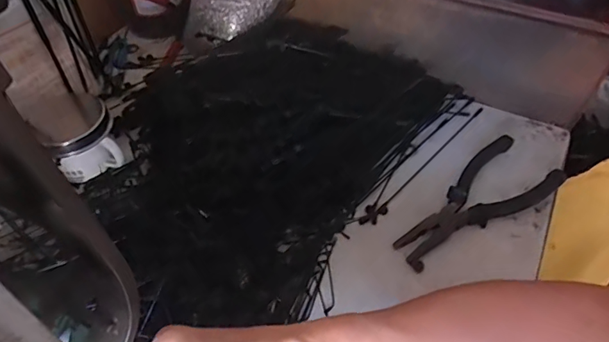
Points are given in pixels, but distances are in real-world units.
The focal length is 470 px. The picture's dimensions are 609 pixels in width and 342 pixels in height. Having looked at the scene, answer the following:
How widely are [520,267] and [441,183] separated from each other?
0.102 metres

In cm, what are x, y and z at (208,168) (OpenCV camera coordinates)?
(-8.8, -0.2, 43.0)

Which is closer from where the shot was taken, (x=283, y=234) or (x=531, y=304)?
(x=531, y=304)

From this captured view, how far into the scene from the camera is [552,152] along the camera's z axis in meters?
0.499

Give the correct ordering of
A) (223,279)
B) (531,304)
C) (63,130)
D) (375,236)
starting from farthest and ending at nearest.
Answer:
(63,130) > (375,236) > (223,279) > (531,304)

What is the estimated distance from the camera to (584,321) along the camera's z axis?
288mm

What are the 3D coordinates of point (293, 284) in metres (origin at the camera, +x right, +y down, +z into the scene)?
(-0.009, 0.095, 0.392)

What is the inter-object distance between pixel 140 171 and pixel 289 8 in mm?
263

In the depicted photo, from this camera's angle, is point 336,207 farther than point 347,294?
Yes

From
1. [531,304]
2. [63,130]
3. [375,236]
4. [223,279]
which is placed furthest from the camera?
[63,130]

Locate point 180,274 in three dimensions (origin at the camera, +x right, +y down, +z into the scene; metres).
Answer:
(-0.101, 0.084, 0.382)

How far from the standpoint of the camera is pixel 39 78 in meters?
0.474

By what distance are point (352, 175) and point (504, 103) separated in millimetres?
209

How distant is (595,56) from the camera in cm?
45.2

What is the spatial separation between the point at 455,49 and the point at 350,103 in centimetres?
14.4

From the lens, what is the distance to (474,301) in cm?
30.2

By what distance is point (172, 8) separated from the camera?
2.047 feet

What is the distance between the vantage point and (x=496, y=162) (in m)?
0.474

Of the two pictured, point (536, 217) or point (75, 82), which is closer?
point (536, 217)

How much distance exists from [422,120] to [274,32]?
194 millimetres

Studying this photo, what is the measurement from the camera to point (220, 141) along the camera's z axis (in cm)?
43.5

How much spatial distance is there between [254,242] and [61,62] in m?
0.283

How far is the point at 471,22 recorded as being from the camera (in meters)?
0.489
